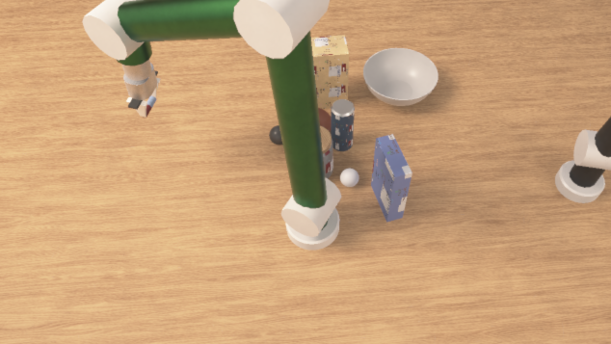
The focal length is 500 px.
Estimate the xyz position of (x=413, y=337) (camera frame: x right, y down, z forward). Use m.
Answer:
(0.207, 0.316, 0.944)

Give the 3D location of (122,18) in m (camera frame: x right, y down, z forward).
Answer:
(-0.291, -0.245, 0.825)

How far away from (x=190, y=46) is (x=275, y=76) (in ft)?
2.717

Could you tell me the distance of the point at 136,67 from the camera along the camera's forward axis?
3.082 feet

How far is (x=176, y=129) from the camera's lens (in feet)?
4.187

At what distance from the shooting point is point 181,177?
46.80 inches

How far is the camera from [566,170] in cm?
110.8

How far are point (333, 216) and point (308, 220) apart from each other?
0.114 m

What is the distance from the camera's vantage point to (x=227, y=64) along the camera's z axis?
1410 millimetres

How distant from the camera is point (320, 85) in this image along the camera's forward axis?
4.022ft

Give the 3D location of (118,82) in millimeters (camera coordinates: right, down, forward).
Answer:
(-501, -240, 1383)

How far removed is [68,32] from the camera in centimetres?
151.4

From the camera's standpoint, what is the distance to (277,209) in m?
1.126

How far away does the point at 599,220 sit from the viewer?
1.068 meters

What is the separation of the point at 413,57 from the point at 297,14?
0.780m
